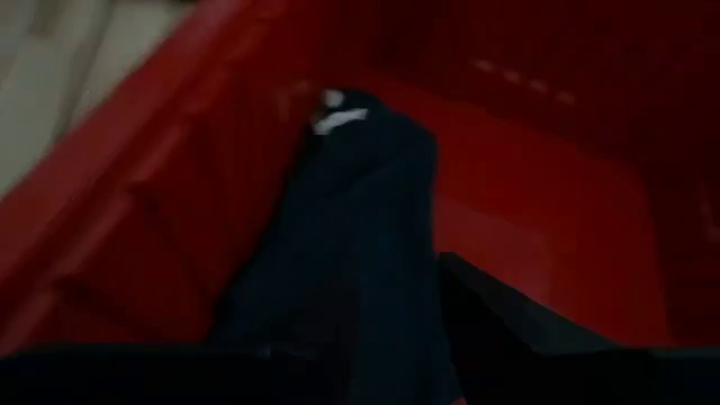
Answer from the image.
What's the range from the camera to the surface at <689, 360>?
34 millimeters.

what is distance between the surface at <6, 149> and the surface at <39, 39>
127 millimeters.

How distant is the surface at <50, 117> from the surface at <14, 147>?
38 millimeters.

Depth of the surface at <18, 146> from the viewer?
291 millimeters.

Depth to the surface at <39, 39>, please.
342 millimeters.

